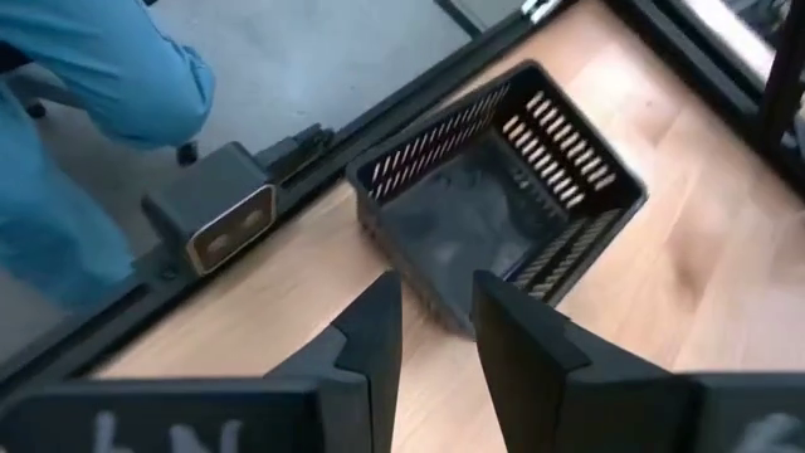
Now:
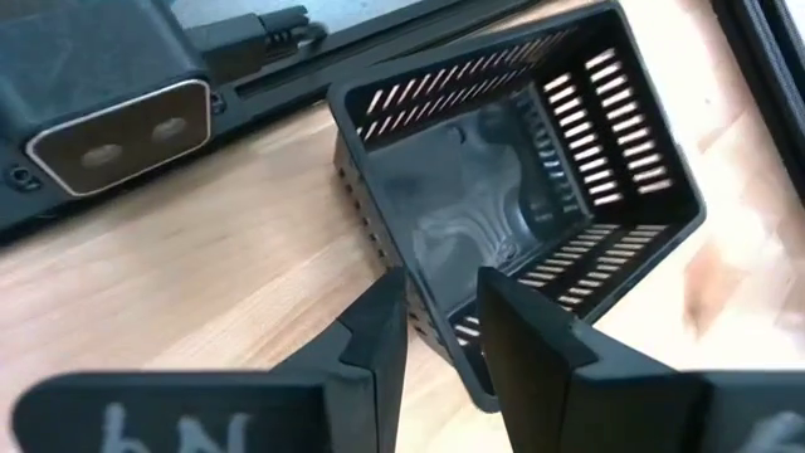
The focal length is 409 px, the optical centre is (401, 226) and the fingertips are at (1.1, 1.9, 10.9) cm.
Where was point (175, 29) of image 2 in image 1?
[250, 157]
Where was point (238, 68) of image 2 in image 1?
[286, 171]
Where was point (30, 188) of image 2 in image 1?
[171, 277]
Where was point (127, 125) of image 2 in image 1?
[231, 221]
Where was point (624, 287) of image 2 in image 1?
[590, 259]
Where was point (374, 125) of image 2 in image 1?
[380, 187]
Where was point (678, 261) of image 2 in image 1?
[655, 237]
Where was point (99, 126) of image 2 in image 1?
[218, 225]
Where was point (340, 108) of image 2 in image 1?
[355, 180]
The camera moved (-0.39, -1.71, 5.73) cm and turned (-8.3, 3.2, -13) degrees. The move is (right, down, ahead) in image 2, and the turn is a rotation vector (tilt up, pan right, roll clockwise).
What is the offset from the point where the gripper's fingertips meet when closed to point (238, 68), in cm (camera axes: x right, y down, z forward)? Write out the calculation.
Match in image 1: (286, 171)
Lens distortion: small
Without the rotation = (286, 171) rotated by (8.3, -3.2, 13) degrees = (280, 79)
Shift in x = 280 - 238 = 42 px
Pixels from centre = 280 - 401 = -121 px
Depth = (focal length * move right - pixels from centre * move ahead) / shift = (409 * (-0.39) - (-121) * 5.73) / 42 = (-159.51 - (-693.33)) / 42 = 533.82 / 42 = 12.7 cm
Right of the camera = (x - centre x) * depth / focal length = (238 - 401) * 12.7 / 409 = -5.1 cm
Down from the camera = (y - centre y) * depth / focal length = (68 - 226) * 12.7 / 409 = -4.9 cm
From the fingertips = (right, down, depth) - fingertips = (-5.1, -4.9, 12.7) - (1.1, 1.9, 10.9) = (-6.2, -6.8, 1.8) cm
Between the fingers? no
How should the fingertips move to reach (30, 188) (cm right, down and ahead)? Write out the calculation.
Match in image 1: (171, 277)
Lens distortion: small
Without the rotation = (171, 277) rotated by (8.3, -3.2, 13) degrees = (141, 161)
Shift in x = 141 - 30 = 111 px
Pixels from centre = 141 - 401 = -260 px
Depth = (focal length * move right - pixels from centre * move ahead) / shift = (409 * (-0.39) - (-260) * 5.73) / 111 = (-159.51 - (-1489.8)) / 111 = 1330.29 / 111 = 12.0 cm
Right of the camera = (x - centre x) * depth / focal length = (30 - 401) * 12.0 / 409 = -10.9 cm
Down from the camera = (y - centre y) * depth / focal length = (188 - 226) * 12.0 / 409 = -1.1 cm
From the fingertips = (right, down, depth) - fingertips = (-10.9, -1.1, 12.0) - (1.1, 1.9, 10.9) = (-12.0, -3.0, 1.1) cm
Between the fingers? no
